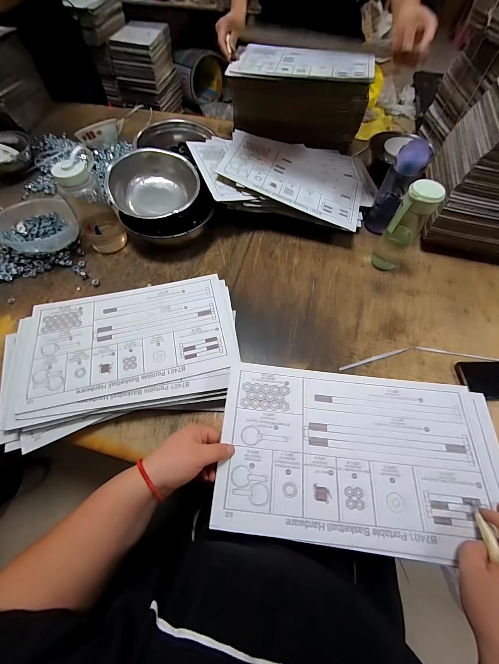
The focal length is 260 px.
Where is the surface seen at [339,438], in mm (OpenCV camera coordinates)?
(132, 156, 386)

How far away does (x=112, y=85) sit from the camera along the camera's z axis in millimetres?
1921

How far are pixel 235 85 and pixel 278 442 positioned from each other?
0.939 meters

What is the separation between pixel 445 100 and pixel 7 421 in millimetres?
1496

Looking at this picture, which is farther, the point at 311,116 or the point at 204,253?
the point at 311,116

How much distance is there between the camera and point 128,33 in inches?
71.11

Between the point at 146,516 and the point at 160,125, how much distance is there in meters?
0.981

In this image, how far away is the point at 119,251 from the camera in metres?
0.704

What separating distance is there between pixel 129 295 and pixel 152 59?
2.199 m

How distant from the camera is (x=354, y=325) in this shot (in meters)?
0.595

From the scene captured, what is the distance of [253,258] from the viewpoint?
2.270 ft

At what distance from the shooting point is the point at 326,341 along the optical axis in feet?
1.889

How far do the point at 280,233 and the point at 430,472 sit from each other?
631 mm

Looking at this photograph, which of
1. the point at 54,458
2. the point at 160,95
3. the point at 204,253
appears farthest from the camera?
the point at 160,95

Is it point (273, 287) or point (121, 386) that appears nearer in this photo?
point (121, 386)

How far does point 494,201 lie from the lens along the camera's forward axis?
1.957ft

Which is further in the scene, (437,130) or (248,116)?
(437,130)

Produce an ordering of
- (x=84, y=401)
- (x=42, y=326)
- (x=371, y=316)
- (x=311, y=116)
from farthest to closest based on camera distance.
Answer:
(x=311, y=116), (x=371, y=316), (x=42, y=326), (x=84, y=401)

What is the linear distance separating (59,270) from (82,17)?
204.0 centimetres

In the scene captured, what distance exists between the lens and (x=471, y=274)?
0.687 metres

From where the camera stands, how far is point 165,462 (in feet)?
1.059

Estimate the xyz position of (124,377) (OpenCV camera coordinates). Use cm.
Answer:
(-22.4, 8.2, 47.1)

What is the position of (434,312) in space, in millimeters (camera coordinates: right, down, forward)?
(435, -45, 620)
